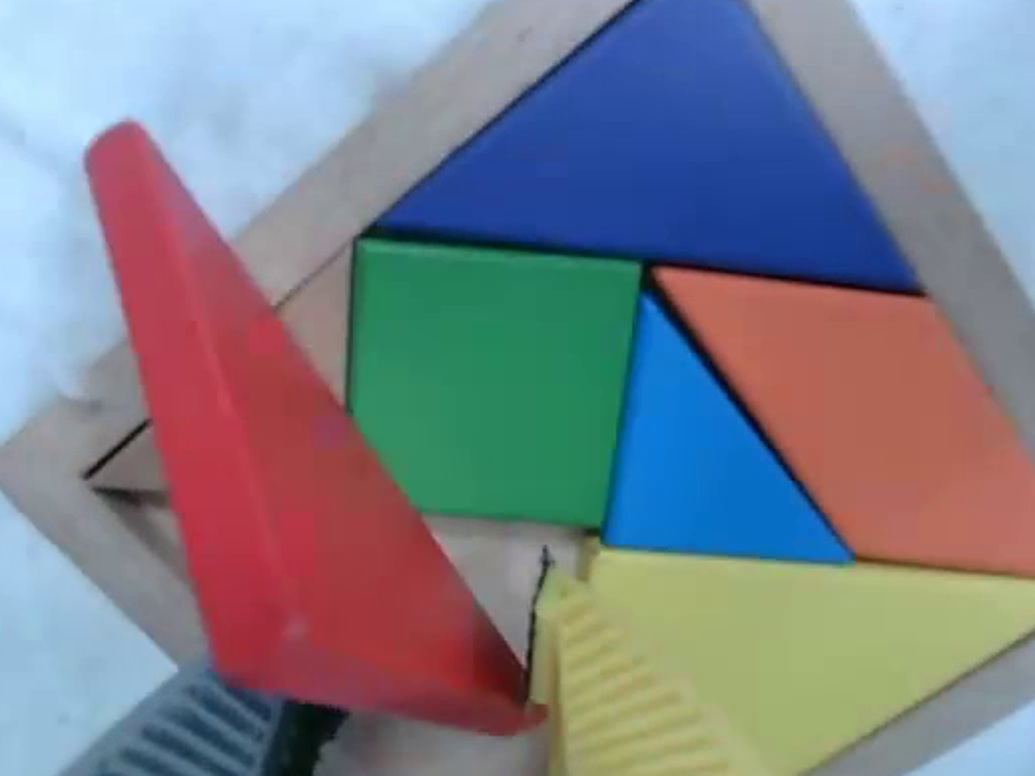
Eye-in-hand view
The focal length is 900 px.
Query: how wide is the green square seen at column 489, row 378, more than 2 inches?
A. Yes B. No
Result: B
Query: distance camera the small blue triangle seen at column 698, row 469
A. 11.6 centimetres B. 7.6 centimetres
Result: A
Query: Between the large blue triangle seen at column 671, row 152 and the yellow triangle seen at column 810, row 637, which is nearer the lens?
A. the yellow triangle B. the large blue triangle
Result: B
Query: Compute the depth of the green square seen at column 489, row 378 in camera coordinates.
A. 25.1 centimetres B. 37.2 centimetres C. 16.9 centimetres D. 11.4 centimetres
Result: D
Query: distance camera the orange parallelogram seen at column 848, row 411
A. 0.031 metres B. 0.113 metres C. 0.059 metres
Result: B
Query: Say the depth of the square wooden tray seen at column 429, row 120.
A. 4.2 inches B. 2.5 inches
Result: A
